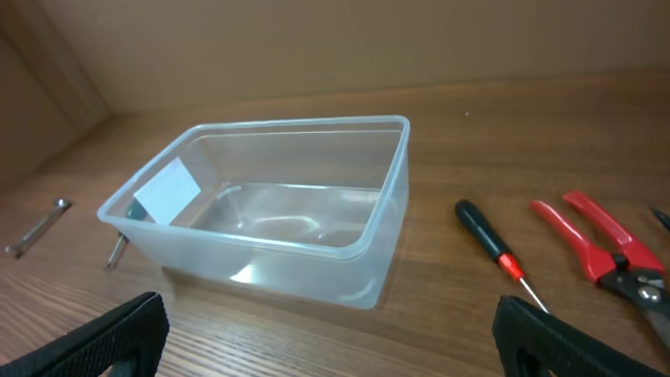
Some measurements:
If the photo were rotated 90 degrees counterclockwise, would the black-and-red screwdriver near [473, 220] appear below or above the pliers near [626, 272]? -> below
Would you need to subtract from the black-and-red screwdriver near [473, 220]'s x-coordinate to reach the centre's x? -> yes
